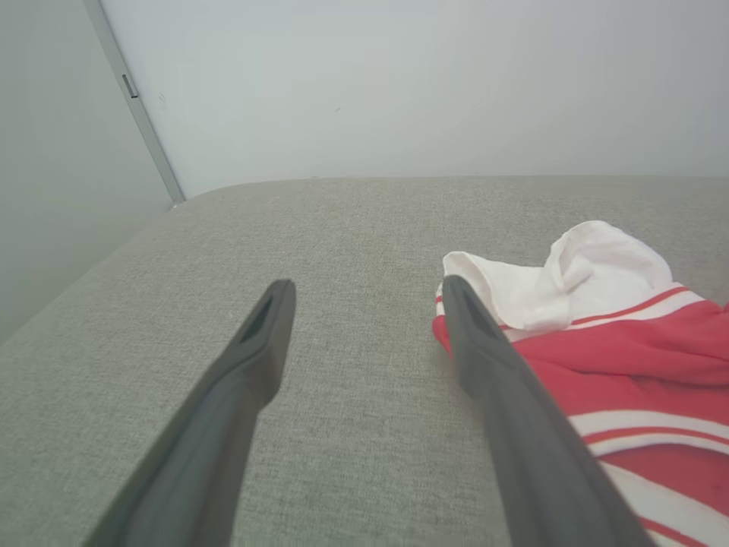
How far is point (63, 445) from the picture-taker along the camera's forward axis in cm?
20.5

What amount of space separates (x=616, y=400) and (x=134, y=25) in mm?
761

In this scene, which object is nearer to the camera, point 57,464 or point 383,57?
point 57,464

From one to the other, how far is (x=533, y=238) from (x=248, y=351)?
0.855 ft

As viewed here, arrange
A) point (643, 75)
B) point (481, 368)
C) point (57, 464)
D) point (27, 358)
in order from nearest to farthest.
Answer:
point (481, 368)
point (57, 464)
point (27, 358)
point (643, 75)

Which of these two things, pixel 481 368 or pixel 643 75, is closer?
pixel 481 368

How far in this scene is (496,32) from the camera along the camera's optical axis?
1.529 ft

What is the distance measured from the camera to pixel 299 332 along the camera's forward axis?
23.9 cm

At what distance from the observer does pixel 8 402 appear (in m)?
0.238

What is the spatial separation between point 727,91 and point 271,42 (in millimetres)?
633

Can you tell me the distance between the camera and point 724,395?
157 mm

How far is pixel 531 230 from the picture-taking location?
295 millimetres

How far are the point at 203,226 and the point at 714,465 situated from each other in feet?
1.380

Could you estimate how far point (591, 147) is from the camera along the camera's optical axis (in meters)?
0.517

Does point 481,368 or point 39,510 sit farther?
point 39,510

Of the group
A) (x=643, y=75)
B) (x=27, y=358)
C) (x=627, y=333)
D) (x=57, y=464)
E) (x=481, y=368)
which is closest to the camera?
(x=481, y=368)

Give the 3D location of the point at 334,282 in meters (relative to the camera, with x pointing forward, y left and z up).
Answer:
(0.275, 0.022, -0.006)

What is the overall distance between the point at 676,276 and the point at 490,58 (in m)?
0.393

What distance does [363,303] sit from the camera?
0.252m

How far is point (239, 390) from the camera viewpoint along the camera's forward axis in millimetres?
75

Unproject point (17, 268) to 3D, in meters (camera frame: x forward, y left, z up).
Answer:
(0.477, 0.436, 0.006)

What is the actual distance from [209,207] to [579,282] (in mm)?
390

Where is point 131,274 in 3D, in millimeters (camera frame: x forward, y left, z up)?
(336, 204, -1)
